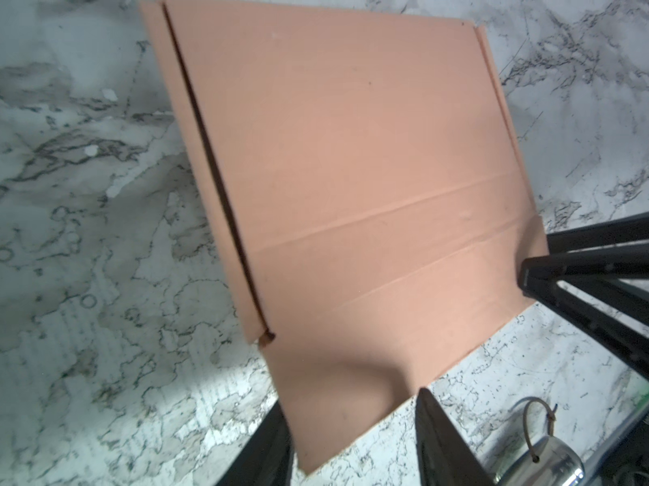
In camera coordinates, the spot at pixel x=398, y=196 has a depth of 10 cm.
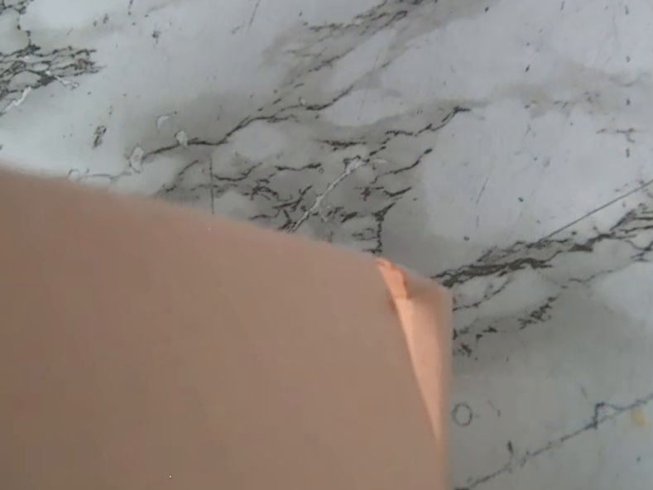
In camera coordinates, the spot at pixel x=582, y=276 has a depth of 15 cm.
